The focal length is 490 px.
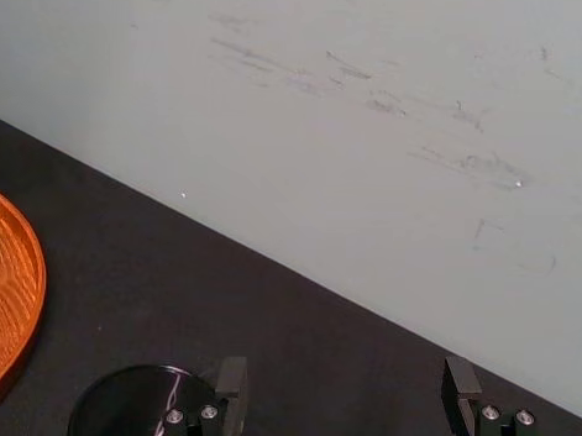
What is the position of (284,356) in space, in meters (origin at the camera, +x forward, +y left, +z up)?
(0.345, 0.004, -0.098)

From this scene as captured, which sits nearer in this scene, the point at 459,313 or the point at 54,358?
the point at 54,358

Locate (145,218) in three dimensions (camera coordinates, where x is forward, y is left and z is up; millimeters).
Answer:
(443, 129, 0)

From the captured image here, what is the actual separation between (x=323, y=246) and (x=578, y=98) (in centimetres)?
22.8

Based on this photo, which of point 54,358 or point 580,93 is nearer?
point 54,358

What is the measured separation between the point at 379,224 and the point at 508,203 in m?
0.102

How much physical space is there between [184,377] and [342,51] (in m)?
0.257

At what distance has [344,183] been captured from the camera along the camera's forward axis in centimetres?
40.1

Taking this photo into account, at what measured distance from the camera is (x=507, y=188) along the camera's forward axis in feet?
1.160

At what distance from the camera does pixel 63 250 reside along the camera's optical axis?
0.371 meters

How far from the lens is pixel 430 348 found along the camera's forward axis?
1.328 feet

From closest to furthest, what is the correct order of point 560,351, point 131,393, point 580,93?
point 131,393
point 580,93
point 560,351

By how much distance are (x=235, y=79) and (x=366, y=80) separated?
111 mm

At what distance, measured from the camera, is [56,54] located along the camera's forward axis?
18.44 inches

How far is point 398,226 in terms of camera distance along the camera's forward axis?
0.396 metres

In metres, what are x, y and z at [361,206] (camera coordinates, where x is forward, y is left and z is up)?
(0.402, -0.059, 0.009)

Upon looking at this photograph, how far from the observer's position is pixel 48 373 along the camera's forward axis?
276 mm

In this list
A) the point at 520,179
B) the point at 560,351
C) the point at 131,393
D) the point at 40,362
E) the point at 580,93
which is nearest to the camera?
the point at 131,393

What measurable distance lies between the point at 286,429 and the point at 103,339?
0.414ft

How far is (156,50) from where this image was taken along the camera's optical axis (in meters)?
0.426

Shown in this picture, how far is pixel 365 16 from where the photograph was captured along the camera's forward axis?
35.1 cm

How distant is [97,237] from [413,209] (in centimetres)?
25.2

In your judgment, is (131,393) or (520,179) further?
(520,179)
